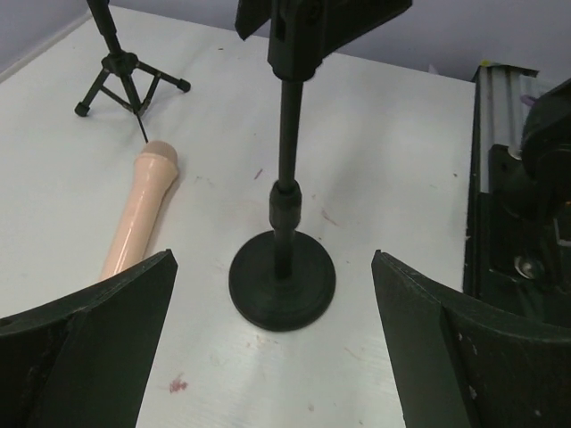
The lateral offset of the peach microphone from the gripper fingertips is 0.142 m left.
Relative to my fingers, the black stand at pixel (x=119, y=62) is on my left.
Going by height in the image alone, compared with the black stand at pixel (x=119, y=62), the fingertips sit lower.
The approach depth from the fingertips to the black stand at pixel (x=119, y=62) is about 0.328 m.
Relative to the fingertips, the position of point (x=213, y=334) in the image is lower.
